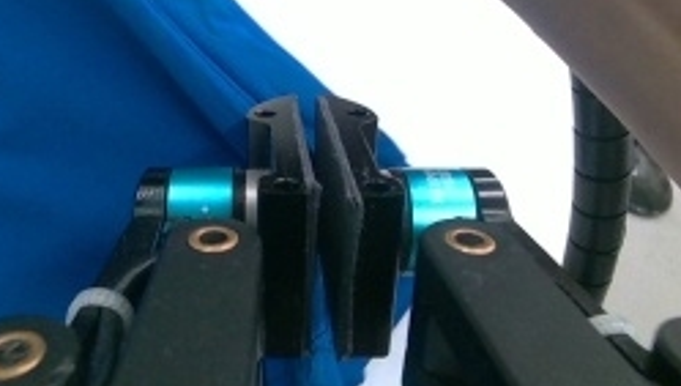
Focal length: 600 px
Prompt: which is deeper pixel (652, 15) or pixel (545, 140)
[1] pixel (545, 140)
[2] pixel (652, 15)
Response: 1

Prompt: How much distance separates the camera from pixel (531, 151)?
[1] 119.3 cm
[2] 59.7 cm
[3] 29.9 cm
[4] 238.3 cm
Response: 3

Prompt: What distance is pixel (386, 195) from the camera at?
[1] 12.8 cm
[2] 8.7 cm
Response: 2

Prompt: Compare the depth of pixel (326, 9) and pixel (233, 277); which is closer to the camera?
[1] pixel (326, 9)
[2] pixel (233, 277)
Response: 2

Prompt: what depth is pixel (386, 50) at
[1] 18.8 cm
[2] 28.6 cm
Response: 2

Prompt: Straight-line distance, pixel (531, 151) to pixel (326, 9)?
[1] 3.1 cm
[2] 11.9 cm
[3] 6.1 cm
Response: 2

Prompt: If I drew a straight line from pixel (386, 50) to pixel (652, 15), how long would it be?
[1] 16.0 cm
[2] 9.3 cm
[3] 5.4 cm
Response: 1

